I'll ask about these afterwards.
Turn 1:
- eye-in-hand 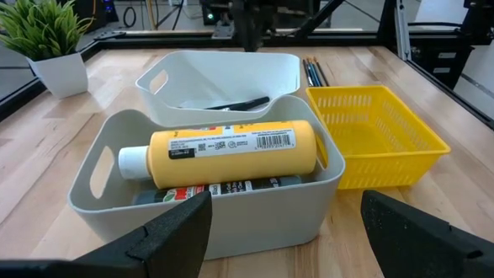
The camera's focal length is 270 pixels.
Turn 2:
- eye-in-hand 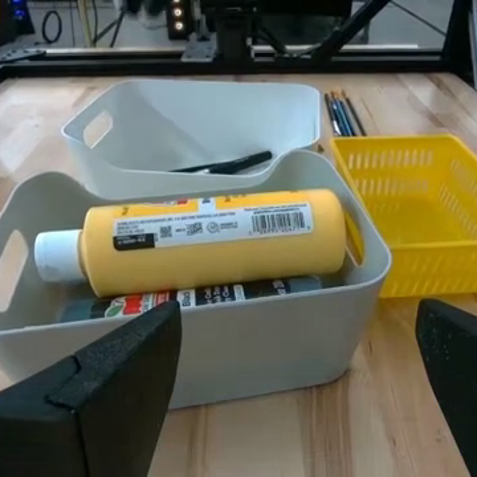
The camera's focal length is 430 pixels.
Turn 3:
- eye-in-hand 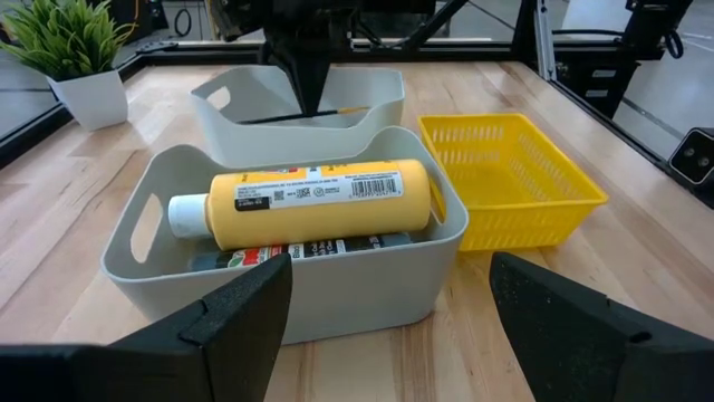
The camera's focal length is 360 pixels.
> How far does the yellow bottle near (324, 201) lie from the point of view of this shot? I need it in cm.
approximately 22.0cm
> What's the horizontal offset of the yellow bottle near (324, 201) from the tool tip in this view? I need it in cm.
left: 3.2cm
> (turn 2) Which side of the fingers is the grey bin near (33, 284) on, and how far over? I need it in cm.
left: 13.7cm
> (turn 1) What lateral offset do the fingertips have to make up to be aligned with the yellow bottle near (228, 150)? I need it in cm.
left: 3.9cm
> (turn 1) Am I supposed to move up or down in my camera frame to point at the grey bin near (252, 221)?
down
